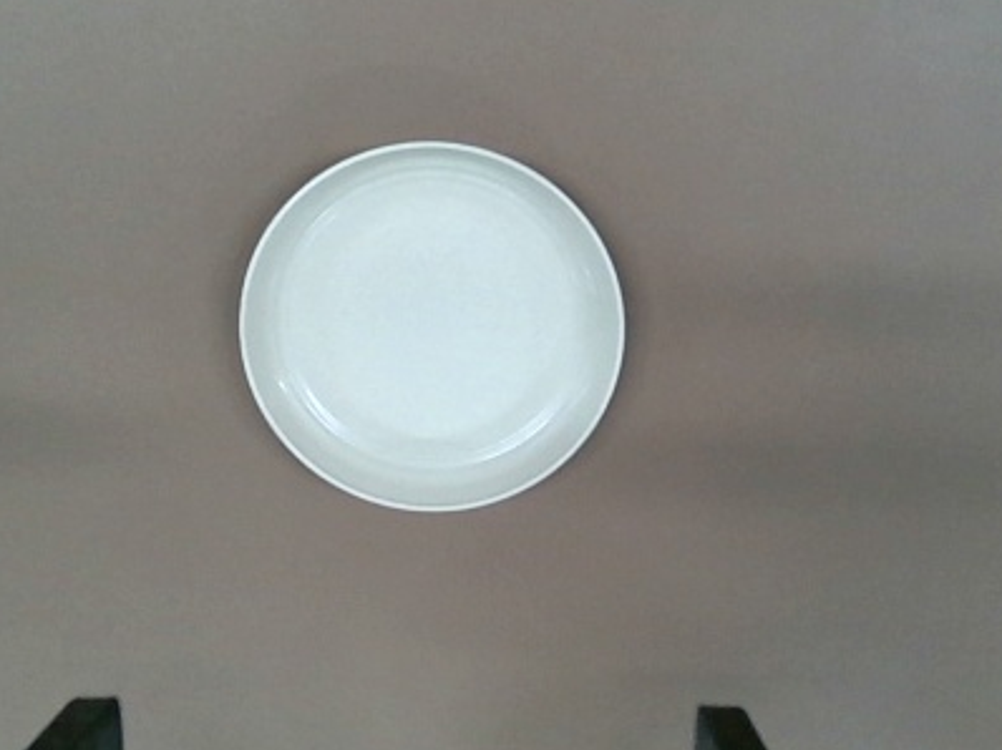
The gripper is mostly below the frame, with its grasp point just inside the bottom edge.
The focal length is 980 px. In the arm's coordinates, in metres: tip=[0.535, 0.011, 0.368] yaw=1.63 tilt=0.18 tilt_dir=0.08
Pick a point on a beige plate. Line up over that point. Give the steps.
Beige plate: pixel (431, 325)
Where the gripper would land: (450, 284)
Gap right in the picture ≈ -0.010 m
Gap up in the picture ≈ -0.022 m
Picture right, in the arm's axes = (cos(yaw), sin(yaw)) = (cos(1.63), sin(1.63)) = (-0.059, 0.998)
Picture up, in the arm's axes = (-sin(yaw), cos(yaw)) = (-0.998, -0.059)
Move = gap right × picture right + gap up × picture up = -0.010 × (-0.059, 0.998) + (-0.022) × (-0.998, -0.059) = (0.023, -0.009) m
Target = tip + move = (0.535, 0.011) + (0.023, -0.009) = (0.558, 0.002) m
Length of the move = √(0.023² + (-0.009)²) = 0.025 m
Lined up before the move (within 0.02 m)? 0.025 ≥ 0.02, so no
